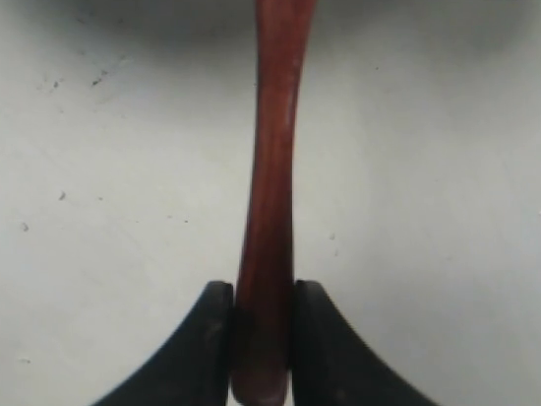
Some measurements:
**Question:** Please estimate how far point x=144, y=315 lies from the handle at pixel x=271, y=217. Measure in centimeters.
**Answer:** 16.8 cm

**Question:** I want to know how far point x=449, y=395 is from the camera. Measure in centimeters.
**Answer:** 32.9 cm

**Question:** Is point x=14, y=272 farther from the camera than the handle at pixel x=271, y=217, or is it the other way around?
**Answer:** Point x=14, y=272

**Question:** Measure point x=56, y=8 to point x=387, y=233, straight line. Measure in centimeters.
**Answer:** 17.4 cm

